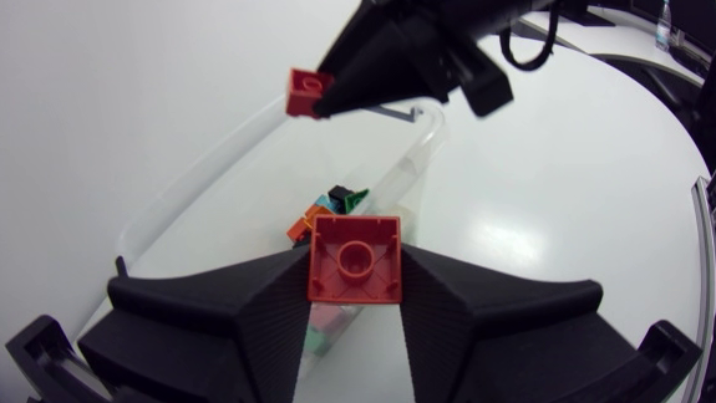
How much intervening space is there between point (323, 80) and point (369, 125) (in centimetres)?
35.1

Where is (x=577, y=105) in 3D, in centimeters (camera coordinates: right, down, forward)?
(47.5, -19.4, 44.6)

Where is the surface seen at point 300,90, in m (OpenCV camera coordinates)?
(-0.039, -0.075, 0.177)

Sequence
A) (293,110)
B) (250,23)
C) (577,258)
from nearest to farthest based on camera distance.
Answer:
(293,110)
(577,258)
(250,23)

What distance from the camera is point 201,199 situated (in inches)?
19.27

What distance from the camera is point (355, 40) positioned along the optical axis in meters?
0.175

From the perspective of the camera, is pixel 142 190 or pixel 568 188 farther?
pixel 142 190

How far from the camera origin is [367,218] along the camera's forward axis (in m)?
0.104

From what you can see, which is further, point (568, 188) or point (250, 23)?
point (250, 23)

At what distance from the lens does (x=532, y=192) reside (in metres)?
0.349

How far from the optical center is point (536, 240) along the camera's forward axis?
0.994 feet

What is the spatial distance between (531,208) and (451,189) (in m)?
0.119

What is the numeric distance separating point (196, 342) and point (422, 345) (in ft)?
0.182

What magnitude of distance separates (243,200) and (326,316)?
30.1cm

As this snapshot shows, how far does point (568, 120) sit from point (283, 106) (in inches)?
20.31

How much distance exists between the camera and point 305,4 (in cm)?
51.9

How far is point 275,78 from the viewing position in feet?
1.813

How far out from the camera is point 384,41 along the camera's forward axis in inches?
5.01

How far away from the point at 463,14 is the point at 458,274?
0.142m

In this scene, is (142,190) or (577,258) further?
(142,190)

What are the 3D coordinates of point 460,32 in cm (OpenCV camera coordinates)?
(5.2, -8.4, 11.7)

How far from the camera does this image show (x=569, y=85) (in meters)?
0.495

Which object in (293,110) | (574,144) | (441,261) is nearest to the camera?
(441,261)
